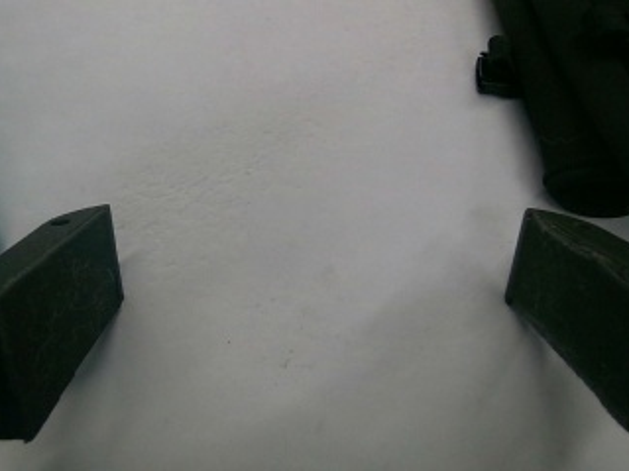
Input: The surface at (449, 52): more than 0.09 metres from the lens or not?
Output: Yes
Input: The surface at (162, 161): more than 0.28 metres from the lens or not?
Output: No
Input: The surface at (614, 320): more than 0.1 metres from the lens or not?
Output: No
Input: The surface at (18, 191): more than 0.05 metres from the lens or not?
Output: Yes
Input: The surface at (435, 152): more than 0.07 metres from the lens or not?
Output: Yes
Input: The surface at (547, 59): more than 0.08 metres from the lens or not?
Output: Yes
